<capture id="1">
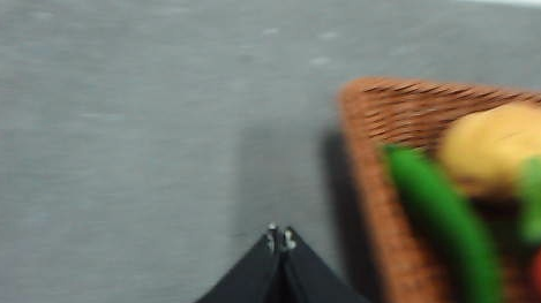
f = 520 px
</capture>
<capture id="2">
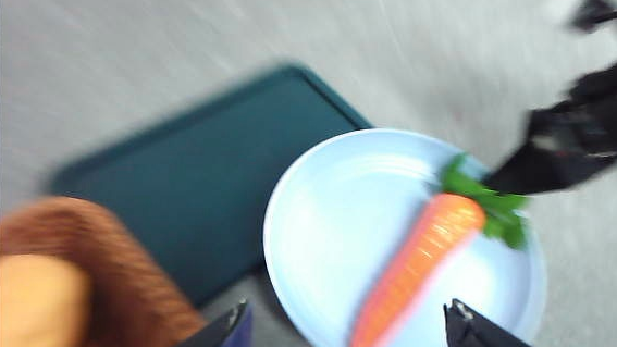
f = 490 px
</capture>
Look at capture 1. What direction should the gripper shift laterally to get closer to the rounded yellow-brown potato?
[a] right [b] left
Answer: [a] right
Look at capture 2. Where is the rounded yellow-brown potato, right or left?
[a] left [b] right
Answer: [a] left
